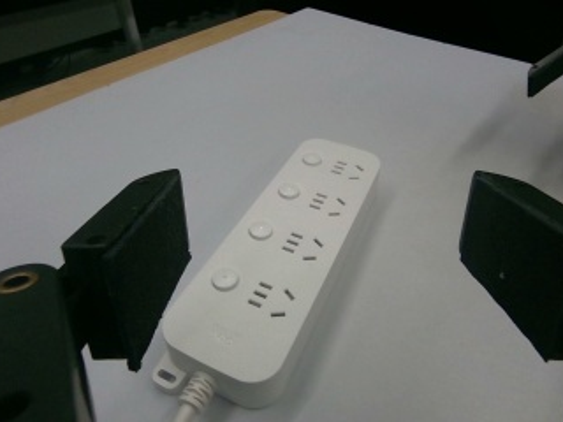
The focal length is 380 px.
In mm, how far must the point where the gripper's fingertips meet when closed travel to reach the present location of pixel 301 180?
171

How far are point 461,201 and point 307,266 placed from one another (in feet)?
0.54

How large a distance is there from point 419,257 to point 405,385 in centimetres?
9.4

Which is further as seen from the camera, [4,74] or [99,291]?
[4,74]

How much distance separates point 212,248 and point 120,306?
20.0 cm

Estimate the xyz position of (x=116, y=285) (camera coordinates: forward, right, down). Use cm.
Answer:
(7.3, -3.1, 1.4)

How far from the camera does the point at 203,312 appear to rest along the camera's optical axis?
0.662 ft

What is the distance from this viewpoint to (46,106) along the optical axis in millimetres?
449

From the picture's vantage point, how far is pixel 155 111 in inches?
16.38

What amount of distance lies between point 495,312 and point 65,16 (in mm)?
1784

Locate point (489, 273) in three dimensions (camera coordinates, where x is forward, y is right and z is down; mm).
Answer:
(93, 52, 16)

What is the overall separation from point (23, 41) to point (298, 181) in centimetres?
161.3

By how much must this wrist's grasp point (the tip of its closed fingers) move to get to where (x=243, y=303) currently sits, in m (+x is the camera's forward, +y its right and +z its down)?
(0.095, -0.035, 0.047)

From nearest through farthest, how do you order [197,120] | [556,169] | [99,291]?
[99,291], [556,169], [197,120]

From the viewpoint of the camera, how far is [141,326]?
82mm

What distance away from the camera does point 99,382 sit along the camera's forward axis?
0.678 ft

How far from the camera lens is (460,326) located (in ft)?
0.74

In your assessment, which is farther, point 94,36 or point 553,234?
point 94,36

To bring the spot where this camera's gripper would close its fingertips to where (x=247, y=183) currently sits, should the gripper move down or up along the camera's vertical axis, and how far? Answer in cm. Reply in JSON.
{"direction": "up", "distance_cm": 2.5}

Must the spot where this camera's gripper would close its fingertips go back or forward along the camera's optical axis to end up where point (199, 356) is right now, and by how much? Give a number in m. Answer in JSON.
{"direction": "forward", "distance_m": 0.073}

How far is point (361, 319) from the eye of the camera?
231mm

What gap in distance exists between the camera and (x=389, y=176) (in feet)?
1.09

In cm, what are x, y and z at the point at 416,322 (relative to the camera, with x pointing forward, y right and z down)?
(22.8, 8.2, 6.8)

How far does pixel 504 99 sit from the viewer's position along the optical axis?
43.6cm

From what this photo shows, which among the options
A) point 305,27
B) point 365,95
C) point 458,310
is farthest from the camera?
point 305,27

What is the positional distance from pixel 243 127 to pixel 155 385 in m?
0.26

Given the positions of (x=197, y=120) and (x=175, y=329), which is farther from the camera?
(x=197, y=120)
